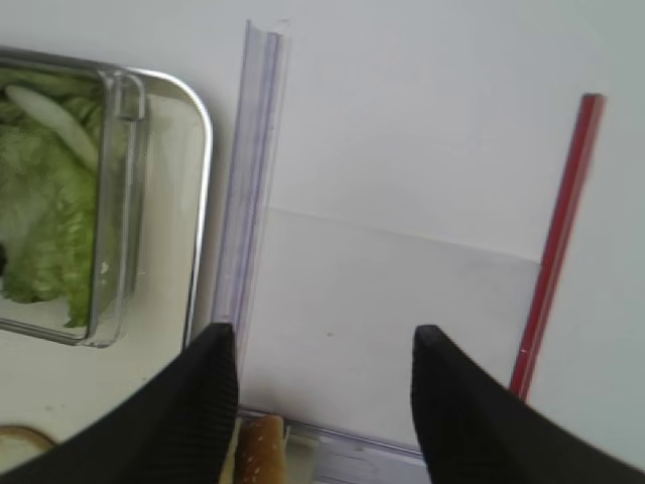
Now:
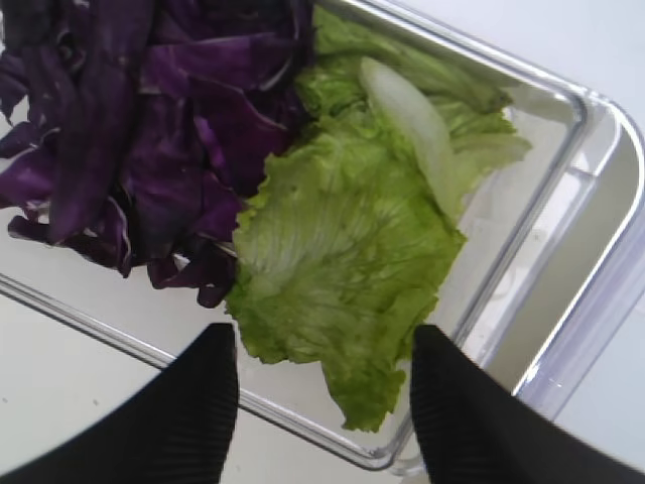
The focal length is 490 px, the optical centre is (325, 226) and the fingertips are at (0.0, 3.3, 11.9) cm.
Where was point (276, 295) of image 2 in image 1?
[20, 256]
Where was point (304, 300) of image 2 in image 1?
[35, 253]
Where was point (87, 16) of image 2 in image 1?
out of view
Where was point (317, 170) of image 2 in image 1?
[5, 162]
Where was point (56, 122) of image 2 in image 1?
out of view
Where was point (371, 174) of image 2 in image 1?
[41, 156]
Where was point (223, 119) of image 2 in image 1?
out of view
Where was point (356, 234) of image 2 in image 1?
[50, 198]
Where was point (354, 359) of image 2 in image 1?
[69, 282]
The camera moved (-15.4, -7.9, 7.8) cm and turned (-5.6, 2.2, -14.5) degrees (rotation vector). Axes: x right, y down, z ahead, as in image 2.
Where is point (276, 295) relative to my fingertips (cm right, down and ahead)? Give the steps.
Match in image 1: (20, 256)
Lens distortion: small
With the camera's turn undone = (20, 256) rotated by (5.6, -2.2, 14.5) degrees = (0, 126)
Parallax in x = 0 - 276 = -276 px
Pixels from centre = 0 - 325 = -325 px
Depth = (focal length * move right - pixels from centre * move ahead) / parallax = (490 * (-15.4) - (-325) * 7.8) / (-276) = (-7546 - (-2535)) / (-276) = -5011 / (-276) = 18.2 cm
Right of the camera = (x - centre x) * depth / focal length = (276 - 325) * 18.2 / 490 = -1.8 cm
Down from the camera = (y - centre y) * depth / focal length = (295 - 226) * 18.2 / 490 = 2.6 cm
From the fingertips = (right, down, depth) - fingertips = (-1.8, 2.6, 18.2) - (0.0, 3.3, 11.9) = (-1.8, -0.7, 6.3) cm
If I closed now, would that point be between the fingertips? no
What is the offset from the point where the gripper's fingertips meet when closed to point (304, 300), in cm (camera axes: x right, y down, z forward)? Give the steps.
Match in image 1: (35, 253)
Lens distortion: small
With the camera's turn undone = (35, 253) rotated by (5.6, -2.2, 14.5) degrees = (16, 127)
Parallax in x = 16 - 304 = -288 px
Pixels from centre = 16 - 325 = -309 px
Depth = (focal length * move right - pixels from centre * move ahead) / parallax = (490 * (-15.4) - (-309) * 7.8) / (-288) = (-7546 - (-2410.2)) / (-288) = -5135.8 / (-288) = 17.8 cm
Right of the camera = (x - centre x) * depth / focal length = (304 - 325) * 17.8 / 490 = -0.8 cm
Down from the camera = (y - centre y) * depth / focal length = (300 - 226) * 17.8 / 490 = 2.7 cm
From the fingertips = (right, down, depth) - fingertips = (-0.8, 2.7, 17.8) - (0.0, 3.3, 11.9) = (-0.8, -0.6, 5.9) cm
If I closed now, would that point be between the fingertips? no
